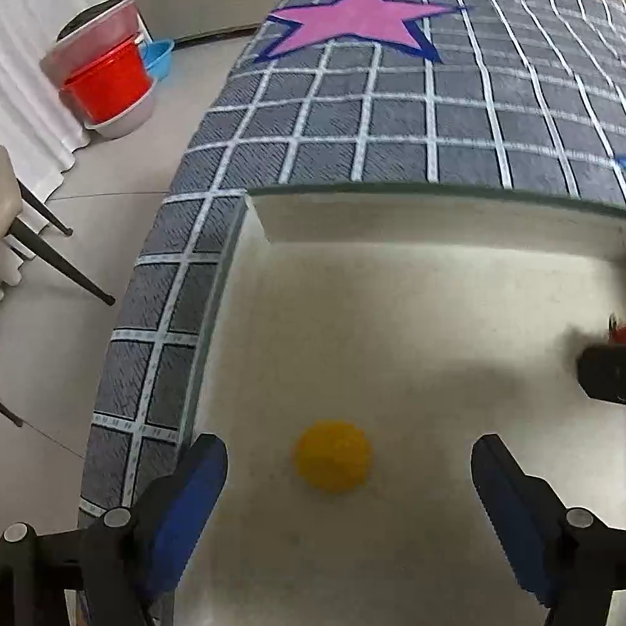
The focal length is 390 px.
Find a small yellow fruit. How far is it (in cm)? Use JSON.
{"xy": [334, 465], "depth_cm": 11.6}
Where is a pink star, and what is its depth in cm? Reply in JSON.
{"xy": [357, 23], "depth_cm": 26.7}
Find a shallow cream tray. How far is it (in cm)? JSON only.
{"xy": [470, 220], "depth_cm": 15.0}
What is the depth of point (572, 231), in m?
0.142
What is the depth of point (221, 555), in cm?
12.2
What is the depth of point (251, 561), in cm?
12.1
